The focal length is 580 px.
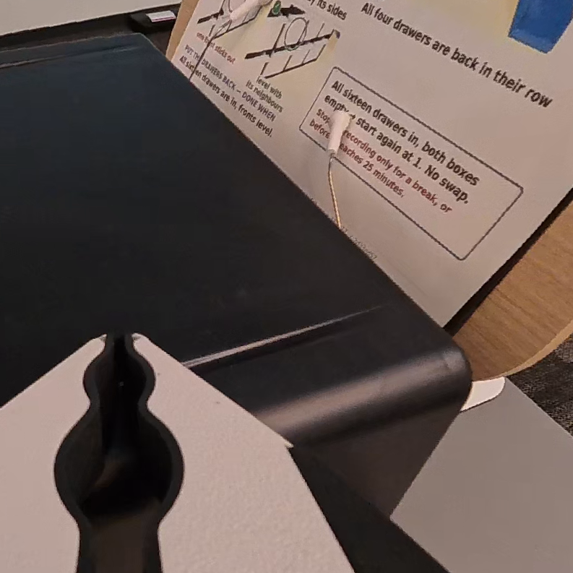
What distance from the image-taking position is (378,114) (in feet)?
1.040

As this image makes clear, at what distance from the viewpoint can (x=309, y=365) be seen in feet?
0.523

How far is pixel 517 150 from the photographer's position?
270mm

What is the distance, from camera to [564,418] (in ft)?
4.779

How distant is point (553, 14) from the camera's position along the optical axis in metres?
0.266

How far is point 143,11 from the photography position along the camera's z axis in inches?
121.38

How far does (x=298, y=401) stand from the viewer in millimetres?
150

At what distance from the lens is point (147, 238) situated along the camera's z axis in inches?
7.50

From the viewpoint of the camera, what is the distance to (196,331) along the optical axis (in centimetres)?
16.2
